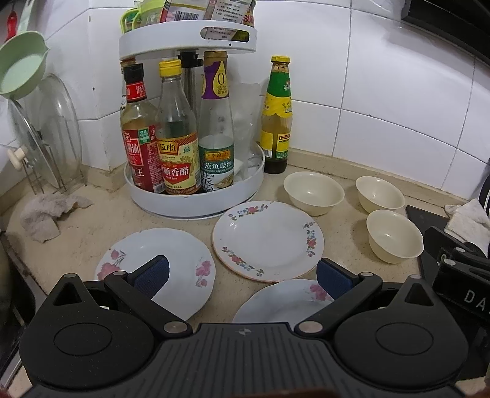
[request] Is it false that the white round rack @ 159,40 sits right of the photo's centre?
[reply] yes
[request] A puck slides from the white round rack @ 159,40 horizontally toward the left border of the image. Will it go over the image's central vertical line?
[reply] no
